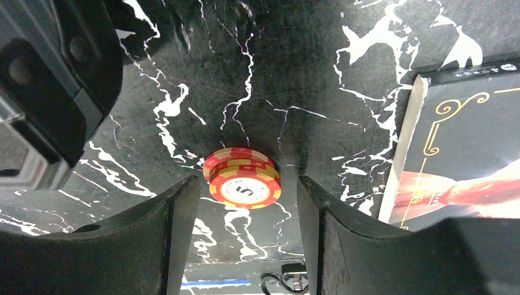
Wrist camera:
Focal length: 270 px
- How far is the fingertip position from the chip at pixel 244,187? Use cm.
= 0.7
